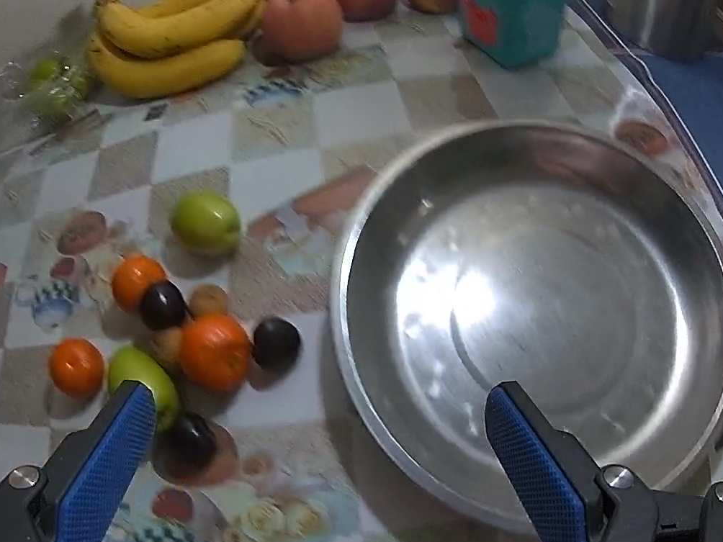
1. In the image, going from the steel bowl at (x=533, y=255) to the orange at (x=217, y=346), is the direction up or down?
down
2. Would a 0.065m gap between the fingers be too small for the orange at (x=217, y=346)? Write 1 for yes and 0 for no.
0
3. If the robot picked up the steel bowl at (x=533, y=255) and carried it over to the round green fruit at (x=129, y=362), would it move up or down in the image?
down
